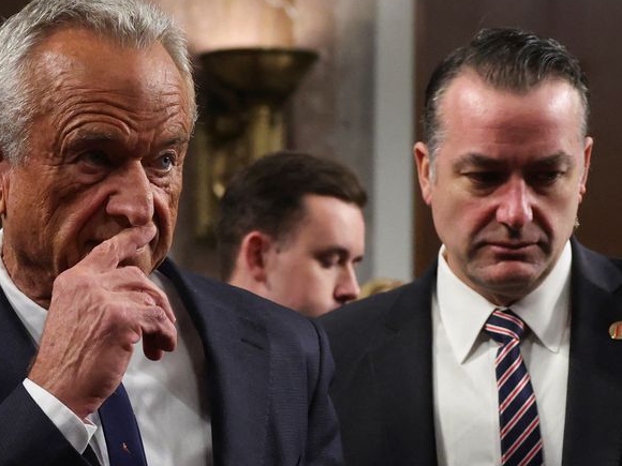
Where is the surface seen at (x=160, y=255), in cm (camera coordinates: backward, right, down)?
(-189, -22, 3)

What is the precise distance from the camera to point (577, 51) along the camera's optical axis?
6.19 meters

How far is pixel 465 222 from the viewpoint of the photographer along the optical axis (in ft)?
8.84

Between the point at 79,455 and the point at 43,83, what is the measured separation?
1.73 ft

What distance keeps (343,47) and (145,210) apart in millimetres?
4613

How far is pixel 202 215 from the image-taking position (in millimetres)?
6182

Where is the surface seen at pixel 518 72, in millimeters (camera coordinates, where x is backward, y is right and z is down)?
(-2738, 427, -331)

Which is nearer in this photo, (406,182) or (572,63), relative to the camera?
(572,63)

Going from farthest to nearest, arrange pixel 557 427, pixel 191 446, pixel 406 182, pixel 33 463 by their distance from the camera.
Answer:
pixel 406 182
pixel 557 427
pixel 191 446
pixel 33 463

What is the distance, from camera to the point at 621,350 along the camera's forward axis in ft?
8.76

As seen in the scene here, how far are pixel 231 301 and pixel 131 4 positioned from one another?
53 cm

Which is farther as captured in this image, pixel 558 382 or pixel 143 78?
pixel 558 382

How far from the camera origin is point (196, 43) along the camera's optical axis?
6.16 metres

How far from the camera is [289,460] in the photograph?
2.00 meters

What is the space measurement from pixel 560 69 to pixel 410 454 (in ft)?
2.81

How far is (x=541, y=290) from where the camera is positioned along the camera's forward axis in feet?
9.06

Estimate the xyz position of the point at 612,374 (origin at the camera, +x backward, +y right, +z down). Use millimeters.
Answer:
(-2641, 598, 281)

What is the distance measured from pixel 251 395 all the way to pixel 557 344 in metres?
0.93

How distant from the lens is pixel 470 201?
2.69m

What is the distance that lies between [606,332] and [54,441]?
141cm

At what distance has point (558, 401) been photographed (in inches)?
105

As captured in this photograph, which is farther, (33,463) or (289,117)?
(289,117)

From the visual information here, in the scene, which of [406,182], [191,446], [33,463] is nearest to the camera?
[33,463]
